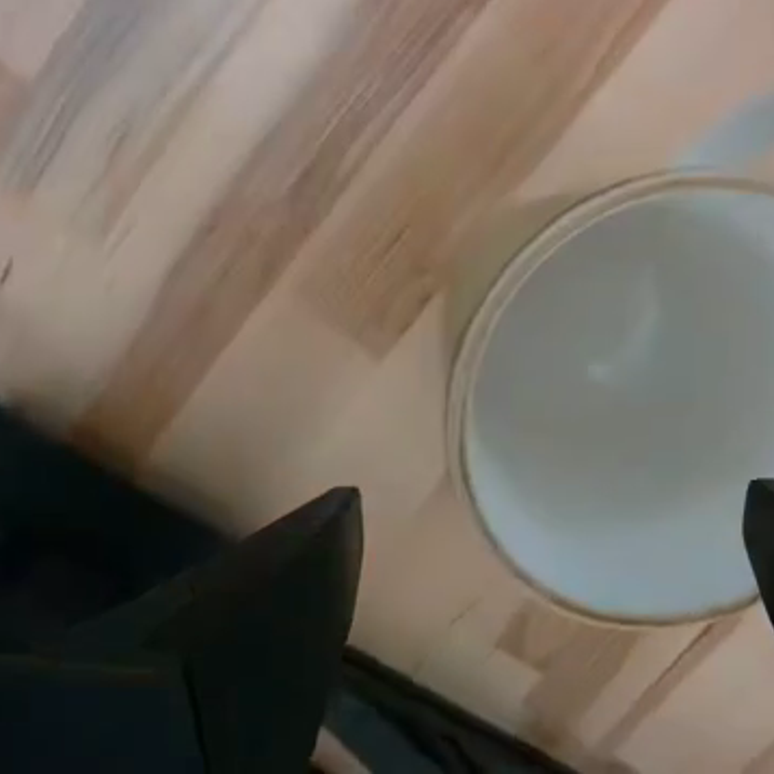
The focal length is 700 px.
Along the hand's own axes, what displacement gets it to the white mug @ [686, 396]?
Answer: right: 63mm; down: 35mm; forward: 147mm
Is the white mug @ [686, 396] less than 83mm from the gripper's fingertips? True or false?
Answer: false
